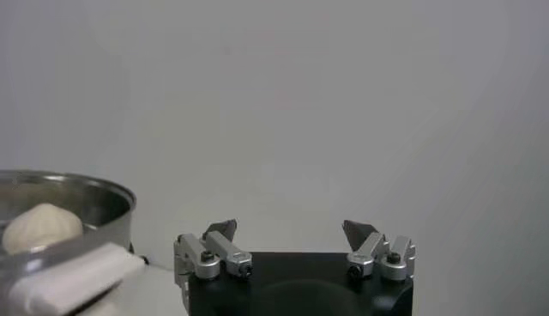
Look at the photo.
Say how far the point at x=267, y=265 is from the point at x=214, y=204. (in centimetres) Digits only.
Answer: 42.7
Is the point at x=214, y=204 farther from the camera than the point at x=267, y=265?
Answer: yes
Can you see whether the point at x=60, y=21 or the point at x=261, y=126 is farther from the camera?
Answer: point at x=60, y=21
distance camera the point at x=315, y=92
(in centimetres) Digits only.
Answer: 49.9
